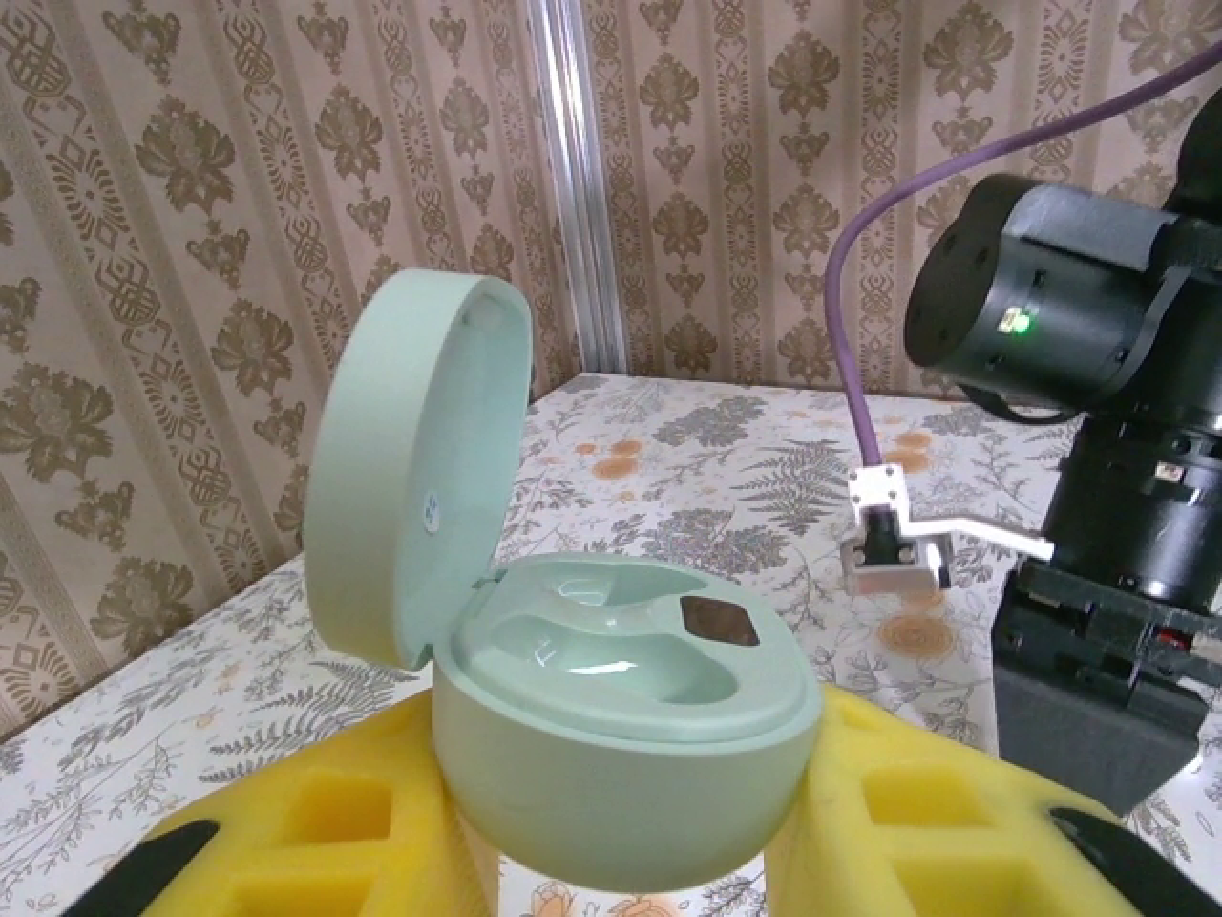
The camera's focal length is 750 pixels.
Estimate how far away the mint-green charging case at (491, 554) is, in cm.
7.3
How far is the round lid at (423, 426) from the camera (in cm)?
7.8
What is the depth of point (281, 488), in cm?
58.7
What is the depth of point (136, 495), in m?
0.494
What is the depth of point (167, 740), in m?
0.413
